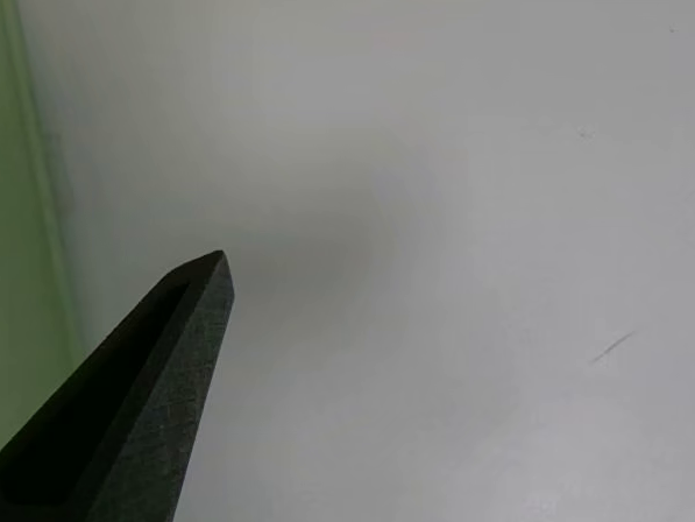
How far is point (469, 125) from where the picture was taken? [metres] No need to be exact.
0.30 metres

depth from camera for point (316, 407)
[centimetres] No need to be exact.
29 centimetres

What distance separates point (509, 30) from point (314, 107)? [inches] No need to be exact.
3 inches

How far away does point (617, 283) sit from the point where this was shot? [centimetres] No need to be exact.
29 centimetres

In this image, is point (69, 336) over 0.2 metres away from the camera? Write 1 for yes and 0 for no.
1

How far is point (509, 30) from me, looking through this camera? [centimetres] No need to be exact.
31 centimetres

